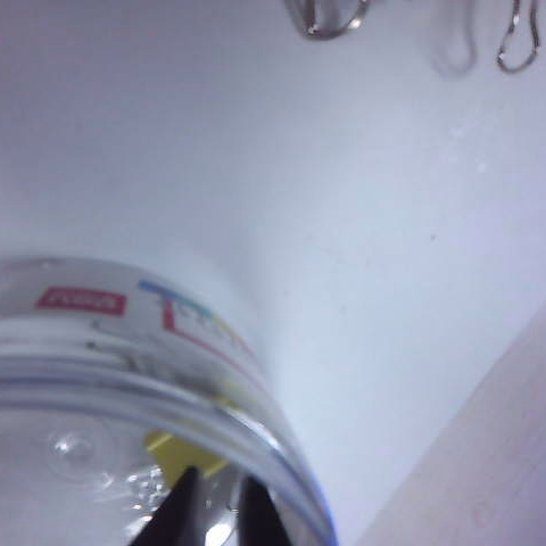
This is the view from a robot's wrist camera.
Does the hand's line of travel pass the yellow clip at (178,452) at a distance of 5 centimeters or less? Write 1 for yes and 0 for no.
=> 1
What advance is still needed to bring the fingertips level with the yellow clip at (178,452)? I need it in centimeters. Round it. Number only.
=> 3
